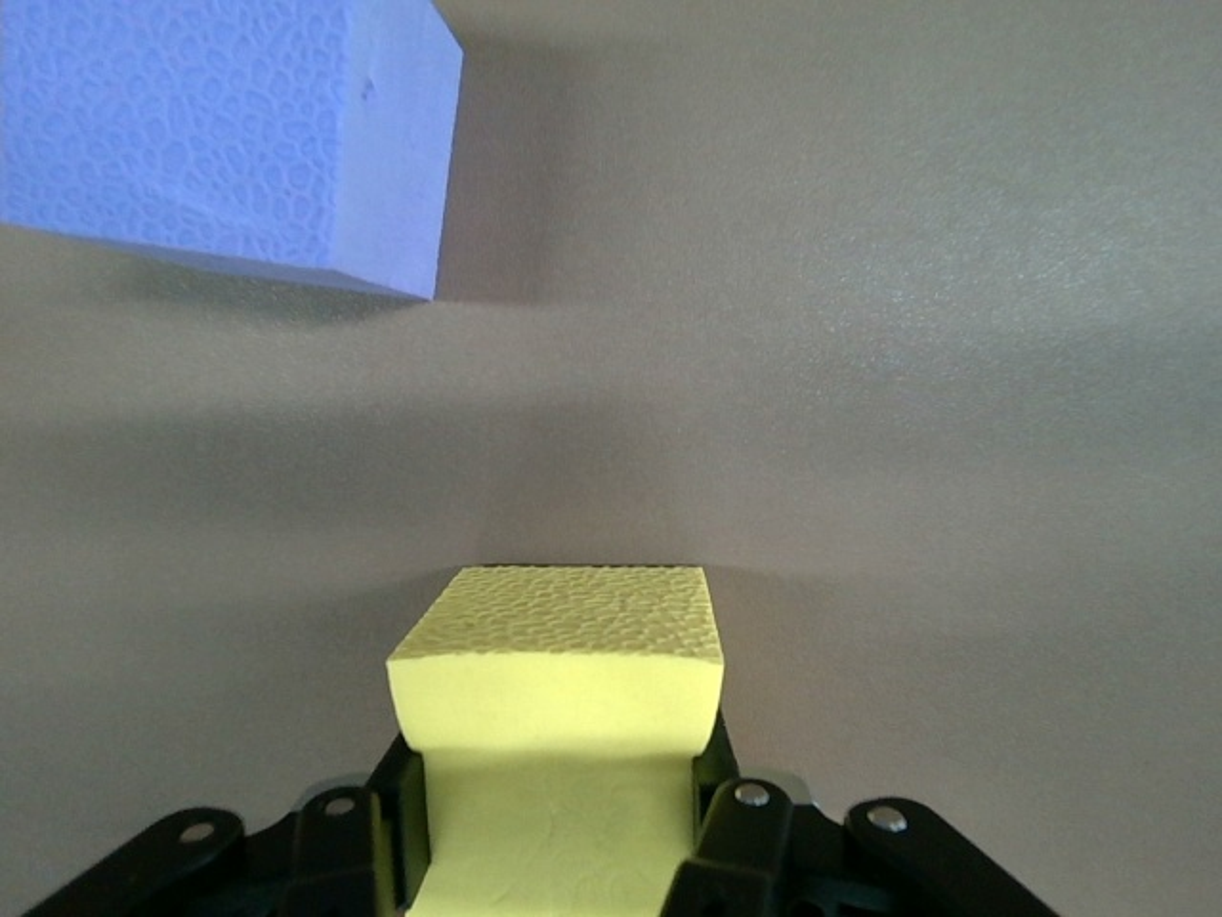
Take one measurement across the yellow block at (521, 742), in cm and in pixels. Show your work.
Physical span ≈ 5.3 cm
Edge pixels: (409, 742), (705, 742)
Apparent span = 705 - 409 = 296 px
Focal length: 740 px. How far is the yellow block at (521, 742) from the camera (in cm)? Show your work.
Depth = focal length · physical span / apparent span = 740 · 5.3 / 296 = 13.2 cm
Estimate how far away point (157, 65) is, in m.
0.121
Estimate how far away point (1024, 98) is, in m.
0.169
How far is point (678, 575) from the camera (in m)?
0.176
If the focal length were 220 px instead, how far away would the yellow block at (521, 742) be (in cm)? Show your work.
Depth = focal length · physical span / apparent span = 220 · 5.3 / 296 = 3.9 cm
